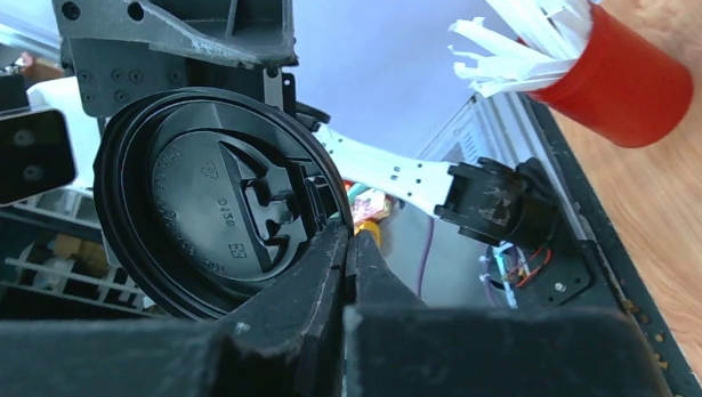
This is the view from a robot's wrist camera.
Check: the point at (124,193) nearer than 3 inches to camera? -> no
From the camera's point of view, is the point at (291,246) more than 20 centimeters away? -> no
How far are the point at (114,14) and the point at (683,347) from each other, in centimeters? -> The Euclidean distance from the point at (114,14) to the point at (683,347) measures 48.8 centimeters.
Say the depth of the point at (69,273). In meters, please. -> Along the camera's viewing axis, the point at (69,273) is 3.793 meters out.
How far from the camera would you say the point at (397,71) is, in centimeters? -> The point at (397,71) lies at roughly 77.6 centimeters from the camera.
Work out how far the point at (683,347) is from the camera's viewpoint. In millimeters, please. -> Seen from the camera, the point at (683,347) lies at a depth of 417 millimeters.
